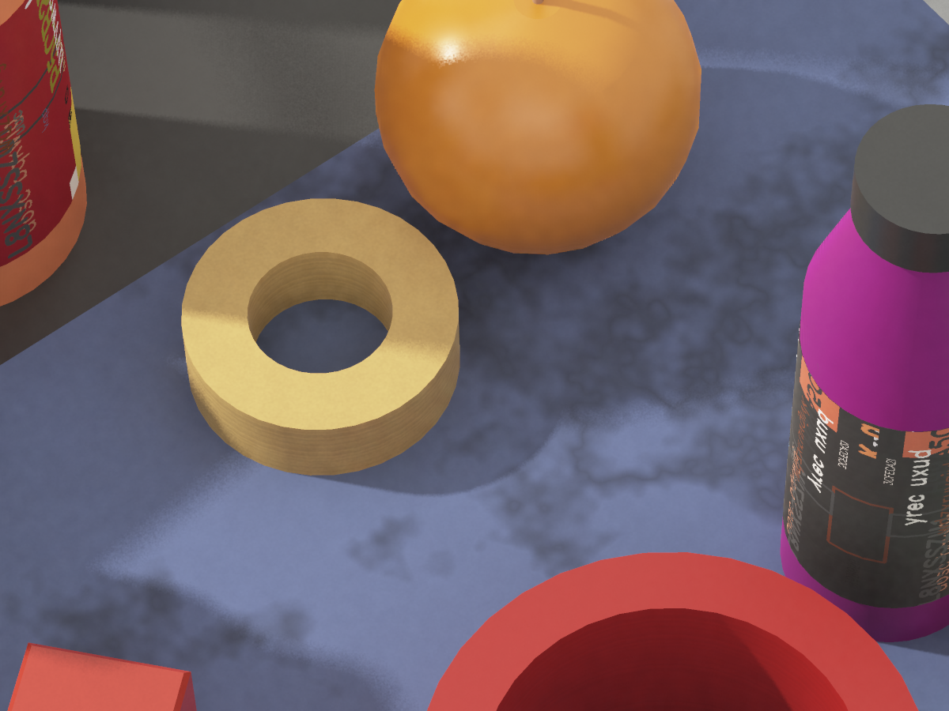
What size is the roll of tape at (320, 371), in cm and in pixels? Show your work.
Actual size ~ 6.4 cm
Edges: (316, 199), (324, 475)
Size in pixels = sqrt((324 - 316)**2 + (475 - 199)**2) = 276 px
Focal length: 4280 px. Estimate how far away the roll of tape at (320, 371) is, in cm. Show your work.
Depth = focal length * actual size / size in pixels = 4280 * 6.4 / 276 = 99.2 cm
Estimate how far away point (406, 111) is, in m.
0.933
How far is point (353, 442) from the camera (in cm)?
93.0
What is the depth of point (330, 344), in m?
0.958
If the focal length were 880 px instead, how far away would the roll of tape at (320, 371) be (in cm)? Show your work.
Depth = focal length * actual size / size in pixels = 880 * 6.4 / 276 = 20.4 cm
